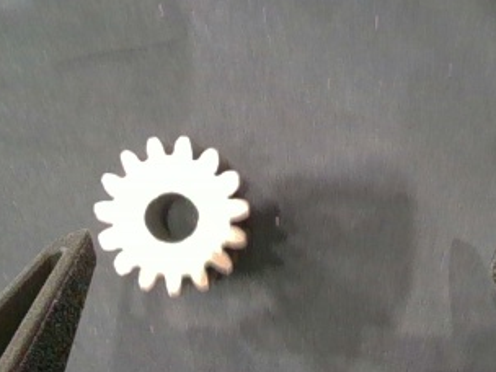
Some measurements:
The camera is 16.6 centimetres above the table.
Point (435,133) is 0.0 centimetres above the table.
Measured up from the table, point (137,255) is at 2.4 centimetres.
